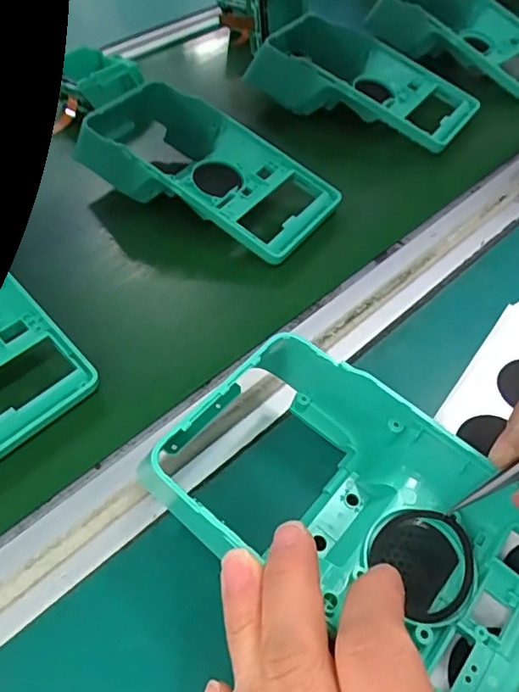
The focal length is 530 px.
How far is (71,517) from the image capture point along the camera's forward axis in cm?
22.7

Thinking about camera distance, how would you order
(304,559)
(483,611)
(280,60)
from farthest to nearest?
1. (280,60)
2. (483,611)
3. (304,559)

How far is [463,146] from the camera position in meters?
0.427

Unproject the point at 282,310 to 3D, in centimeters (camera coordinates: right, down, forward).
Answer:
(1.4, -2.1, 31.5)

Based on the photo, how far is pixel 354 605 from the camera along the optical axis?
132mm

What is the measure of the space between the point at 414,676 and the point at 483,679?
54mm

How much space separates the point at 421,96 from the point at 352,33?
87 mm

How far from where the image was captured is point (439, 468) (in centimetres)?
19.3

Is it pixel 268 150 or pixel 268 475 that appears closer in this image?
pixel 268 475

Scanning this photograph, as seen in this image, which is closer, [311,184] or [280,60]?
[311,184]

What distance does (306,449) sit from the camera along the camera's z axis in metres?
0.240

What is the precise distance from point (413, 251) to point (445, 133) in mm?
149

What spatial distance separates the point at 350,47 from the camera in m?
0.455

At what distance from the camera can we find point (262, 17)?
49.5 centimetres

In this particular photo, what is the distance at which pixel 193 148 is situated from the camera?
0.413 m

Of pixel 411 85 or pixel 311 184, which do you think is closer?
pixel 311 184

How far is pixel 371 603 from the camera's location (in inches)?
5.19

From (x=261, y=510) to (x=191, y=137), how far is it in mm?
299

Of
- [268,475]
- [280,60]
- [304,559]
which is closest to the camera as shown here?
[304,559]

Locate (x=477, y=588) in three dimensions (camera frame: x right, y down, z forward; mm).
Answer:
(72, 80, 174)

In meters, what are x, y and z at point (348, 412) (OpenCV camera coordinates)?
(0.039, 0.029, 0.232)

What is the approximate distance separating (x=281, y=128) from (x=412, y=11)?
166 millimetres

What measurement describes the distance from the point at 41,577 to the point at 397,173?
1.151 ft
